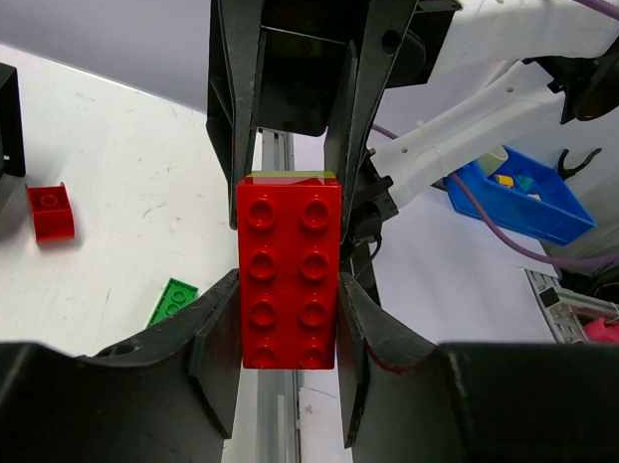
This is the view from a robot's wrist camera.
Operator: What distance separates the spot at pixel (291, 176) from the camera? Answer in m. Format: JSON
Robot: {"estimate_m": 0.132}
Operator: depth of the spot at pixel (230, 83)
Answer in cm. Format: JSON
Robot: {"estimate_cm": 14.5}
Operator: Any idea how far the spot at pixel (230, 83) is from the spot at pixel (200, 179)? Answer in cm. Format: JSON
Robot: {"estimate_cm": 40.2}
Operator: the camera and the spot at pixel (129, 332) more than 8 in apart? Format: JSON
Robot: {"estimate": true}
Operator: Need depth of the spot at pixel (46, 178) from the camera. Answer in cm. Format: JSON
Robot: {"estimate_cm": 42.4}
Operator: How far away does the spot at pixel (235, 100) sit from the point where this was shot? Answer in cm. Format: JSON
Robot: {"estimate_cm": 14.4}
